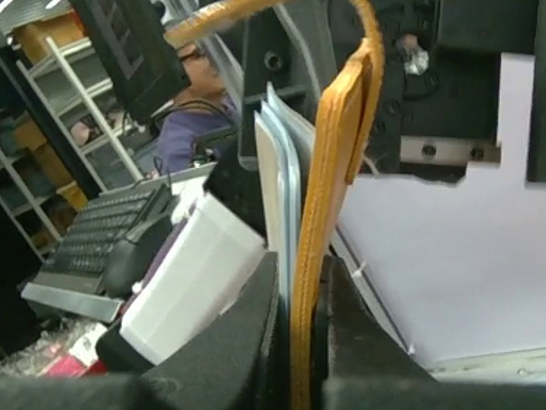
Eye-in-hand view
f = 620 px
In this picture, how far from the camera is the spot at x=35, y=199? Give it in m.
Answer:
4.45
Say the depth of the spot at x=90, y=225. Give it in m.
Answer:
0.84
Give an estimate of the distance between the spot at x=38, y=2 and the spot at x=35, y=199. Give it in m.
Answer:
1.32
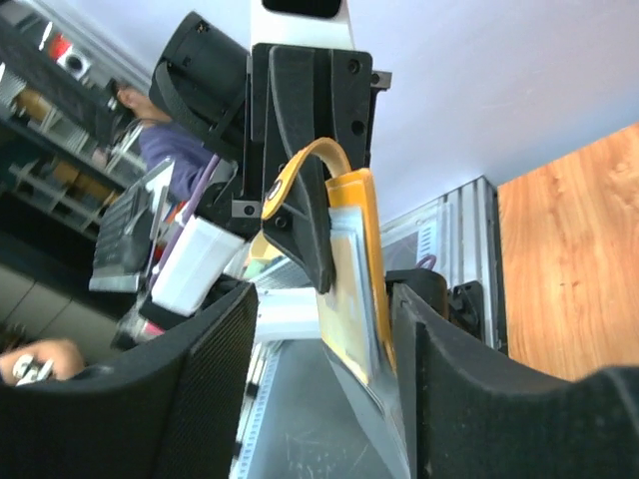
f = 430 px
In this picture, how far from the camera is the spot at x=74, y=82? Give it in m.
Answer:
0.58
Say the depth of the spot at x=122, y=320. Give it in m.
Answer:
3.83
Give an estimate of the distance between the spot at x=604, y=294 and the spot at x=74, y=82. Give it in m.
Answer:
0.70
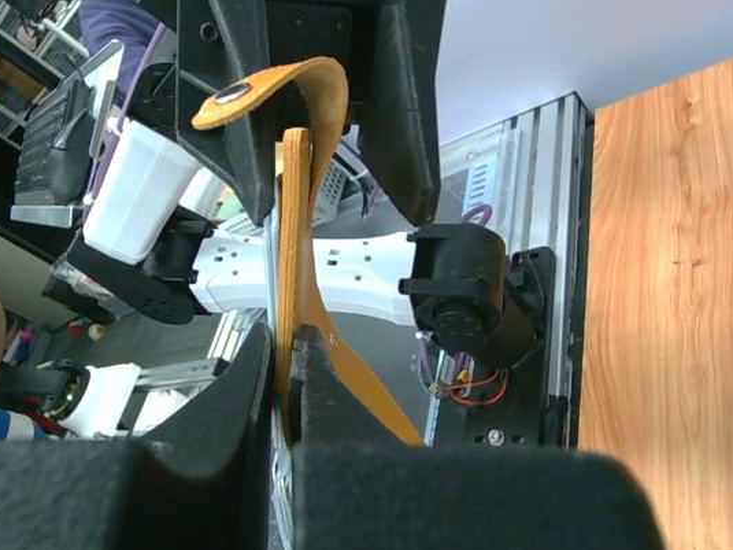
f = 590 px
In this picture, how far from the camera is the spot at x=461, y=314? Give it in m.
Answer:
0.44
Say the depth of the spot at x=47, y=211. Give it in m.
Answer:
0.64
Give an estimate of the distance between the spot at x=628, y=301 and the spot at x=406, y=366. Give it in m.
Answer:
0.23
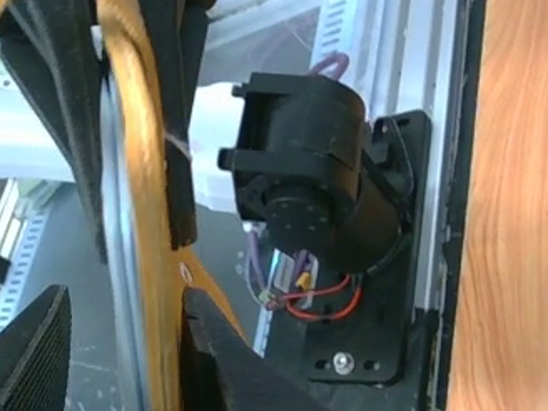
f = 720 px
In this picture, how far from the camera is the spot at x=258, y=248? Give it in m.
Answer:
0.56
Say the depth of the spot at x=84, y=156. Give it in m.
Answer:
0.14
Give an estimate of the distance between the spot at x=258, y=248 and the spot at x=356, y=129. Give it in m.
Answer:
0.17
